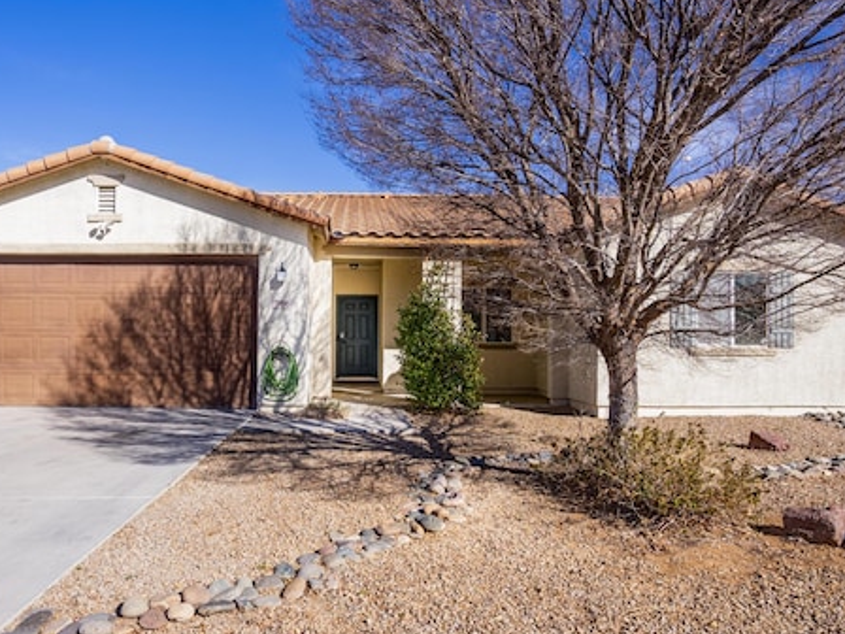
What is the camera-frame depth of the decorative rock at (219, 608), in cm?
330.3
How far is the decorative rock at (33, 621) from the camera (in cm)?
315.1
